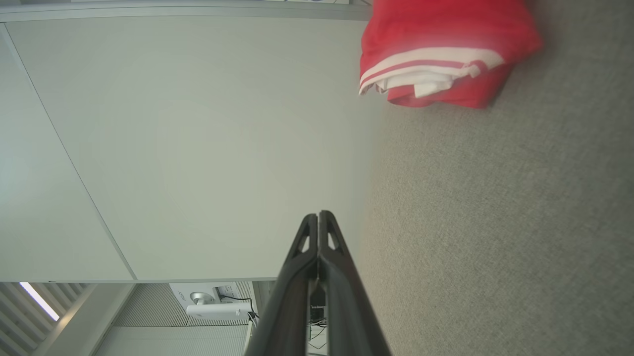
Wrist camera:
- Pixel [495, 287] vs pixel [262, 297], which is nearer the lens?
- Pixel [495, 287].
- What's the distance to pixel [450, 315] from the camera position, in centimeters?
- Roughly 21.9 centimeters.
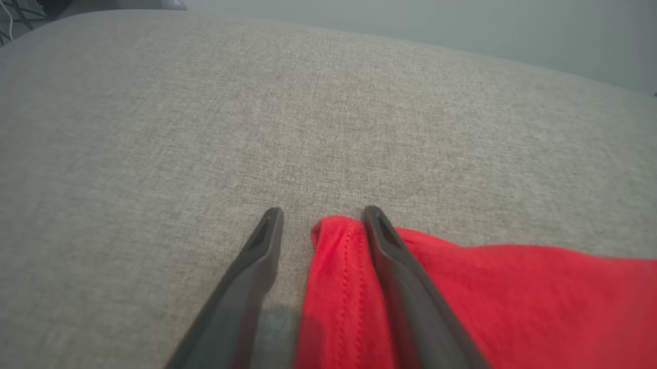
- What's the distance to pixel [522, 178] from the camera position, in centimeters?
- Roughly 12.1 centimeters.
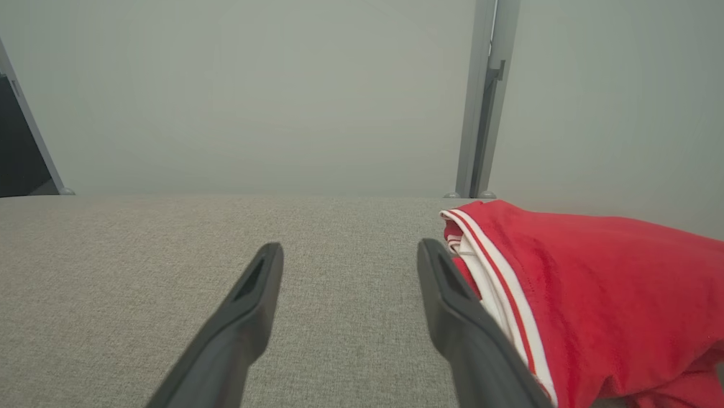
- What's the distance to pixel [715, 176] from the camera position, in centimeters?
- Roughly 73.5 centimeters.
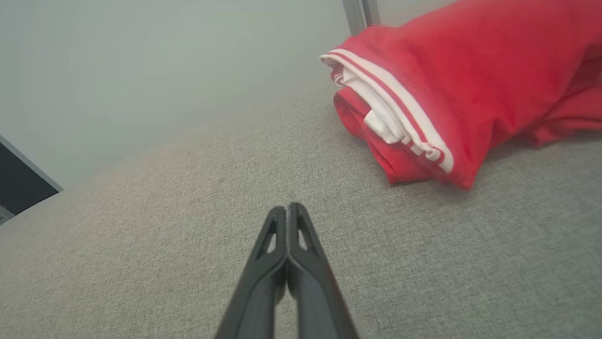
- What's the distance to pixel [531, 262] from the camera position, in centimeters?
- Roughly 15.5 centimeters.
